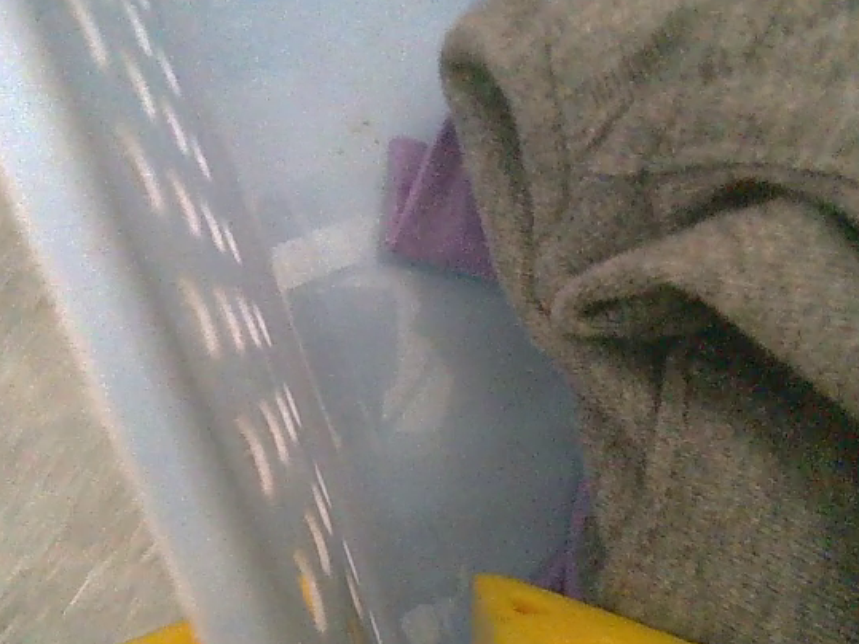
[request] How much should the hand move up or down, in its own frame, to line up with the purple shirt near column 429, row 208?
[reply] Up 0.046 metres.
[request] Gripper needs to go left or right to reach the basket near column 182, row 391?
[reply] Left.
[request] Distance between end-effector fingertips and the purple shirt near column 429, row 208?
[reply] Approximately 0.077 metres.
